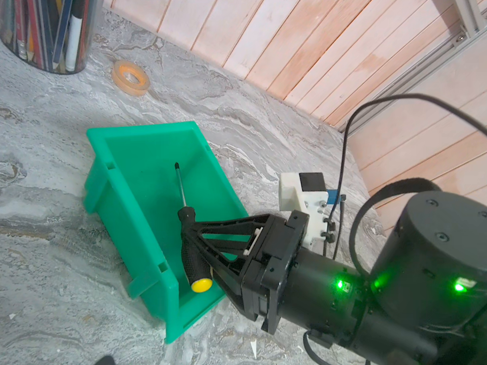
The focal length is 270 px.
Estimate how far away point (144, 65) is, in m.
0.415
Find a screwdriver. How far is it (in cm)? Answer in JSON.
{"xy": [192, 260], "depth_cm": 23.7}
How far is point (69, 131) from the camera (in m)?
0.298
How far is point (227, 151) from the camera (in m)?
0.459
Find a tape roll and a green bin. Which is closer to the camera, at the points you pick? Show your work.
Tape roll: pixel (130, 78), depth ≈ 37.5 cm
Green bin: pixel (124, 199), depth ≈ 21.9 cm
Comparison: 21.9 < 37.5
Closer to the camera: green bin
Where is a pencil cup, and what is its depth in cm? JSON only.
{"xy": [48, 21], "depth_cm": 26.7}
